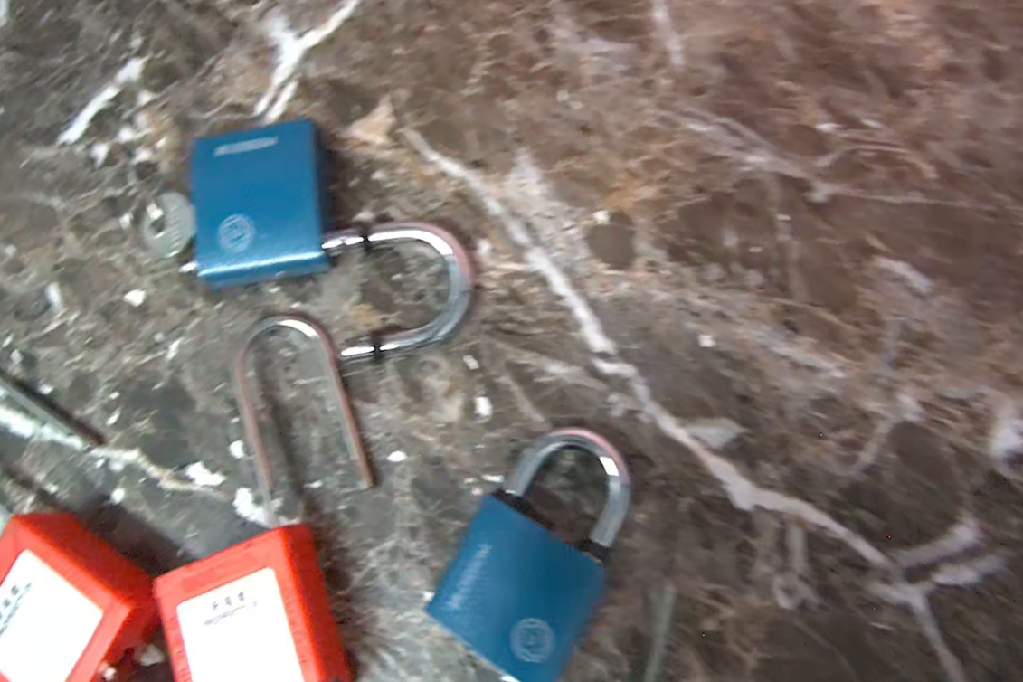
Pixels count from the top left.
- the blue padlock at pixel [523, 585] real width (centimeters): 4
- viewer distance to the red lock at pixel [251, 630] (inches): 6
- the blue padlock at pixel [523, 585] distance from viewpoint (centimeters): 16
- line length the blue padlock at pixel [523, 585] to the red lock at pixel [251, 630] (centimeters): 7
